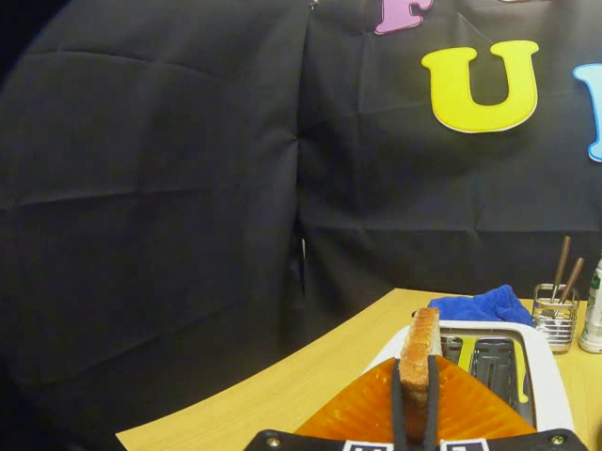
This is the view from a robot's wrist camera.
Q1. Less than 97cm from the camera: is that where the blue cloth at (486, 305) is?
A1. yes

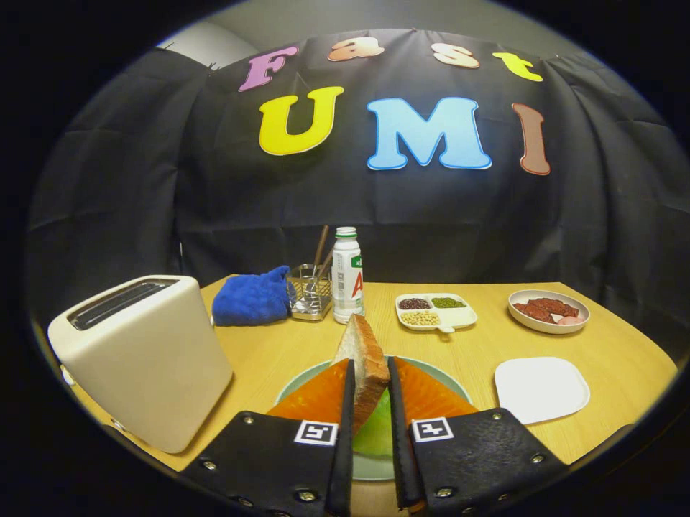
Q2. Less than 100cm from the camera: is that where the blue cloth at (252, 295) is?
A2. yes

